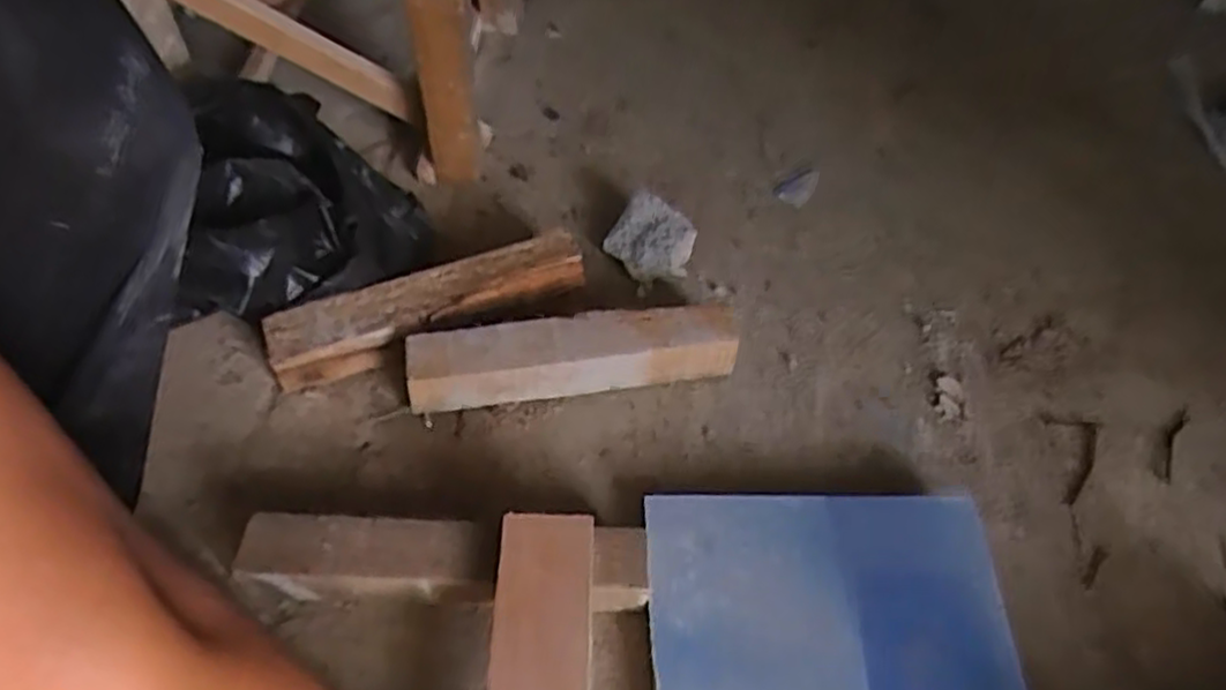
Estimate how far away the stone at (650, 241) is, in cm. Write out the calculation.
Edges: (611, 228), (686, 276)
Physical size ≈ 7.4 cm
Size in the image = sqrt((686 - 611)^2 + (276 - 228)^2) = 89 px
Focal length ≈ 840 px
Distance = focal length * physical size / size in the image = 840 * 7.4 / 89 = 69.8 cm
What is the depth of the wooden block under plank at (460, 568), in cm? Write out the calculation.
Edges: (237, 555), (645, 571)
Physical size ≈ 25.9 cm
Size in the image = sqrt((645 - 237)^2 + (571 - 555)^2) = 408 px
Distance = focal length * physical size / size in the image = 840 * 25.9 / 408 = 53.3 cm
